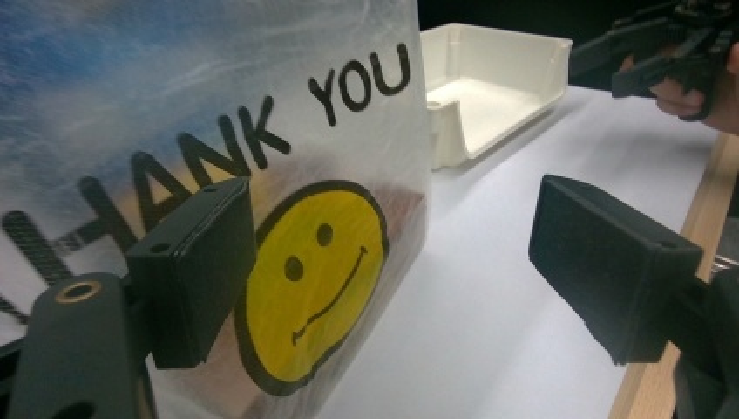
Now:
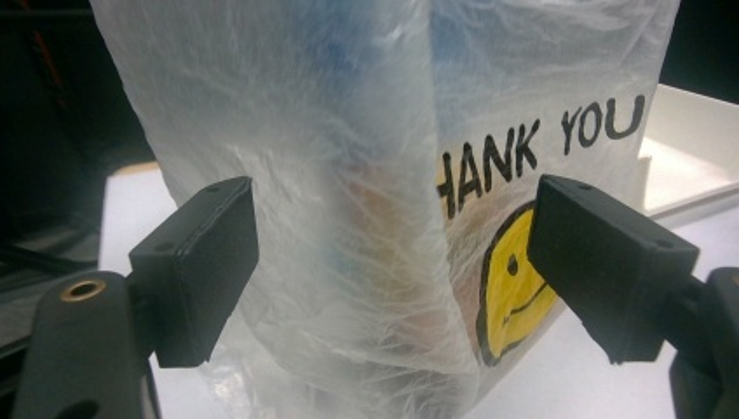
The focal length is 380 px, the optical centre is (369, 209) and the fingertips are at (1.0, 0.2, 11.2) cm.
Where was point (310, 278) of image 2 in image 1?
out of view
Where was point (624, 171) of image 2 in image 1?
[416, 126]
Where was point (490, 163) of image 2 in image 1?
[203, 165]
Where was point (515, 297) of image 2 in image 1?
[310, 303]
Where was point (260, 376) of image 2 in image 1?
out of view
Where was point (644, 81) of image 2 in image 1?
[399, 27]
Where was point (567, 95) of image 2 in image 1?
[303, 59]
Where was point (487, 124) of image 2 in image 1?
[172, 122]
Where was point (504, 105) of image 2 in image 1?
[196, 91]
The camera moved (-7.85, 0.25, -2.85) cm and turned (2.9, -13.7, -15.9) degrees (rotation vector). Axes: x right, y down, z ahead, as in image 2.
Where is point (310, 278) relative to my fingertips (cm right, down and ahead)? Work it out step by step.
In image 1: out of view, so can't triangulate
Depth ≈ 16.4 cm
Right of the camera = (x - centre x) · depth / focal length = (310 - 369) · 16.4 / 380 = -2.5 cm
Down from the camera = (y - centre y) · depth / focal length = (278 - 209) · 16.4 / 380 = 3.0 cm
From the fingertips = (right, down, depth) - fingertips = (-2.5, 3.0, 16.4) - (1.0, 0.2, 11.2) = (-3.5, 2.8, 5.2) cm
If I closed now, would that point be between the fingertips? no
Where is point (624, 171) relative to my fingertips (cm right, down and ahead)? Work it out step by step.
In image 1: (416, 126)
Lens distortion: small
Corrected for the turn = (416, 126) rotated by (-2.9, 13.7, 15.9) degrees = (531, 171)
Parallax in x = 531 - 624 = -93 px
Pixels from centre = 531 - 369 = 162 px
Depth = (focal length · move right - pixels from centre · move ahead) / parallax = (380 · (-7.85) - 162 · (-2.85)) / (-93) = (-2983 - (-461.7)) / (-93) = -2521.3 / (-93) = 27.1 cm
Right of the camera ≈ 18.4 cm
Down from the camera ≈ -2.7 cm
From the fingertips = (right, down, depth) - fingertips = (18.4, -2.7, 27.1) - (1.0, 0.2, 11.2) = (17.4, -2.9, 15.9) cm
If I closed now, would that point be between the fingertips? no
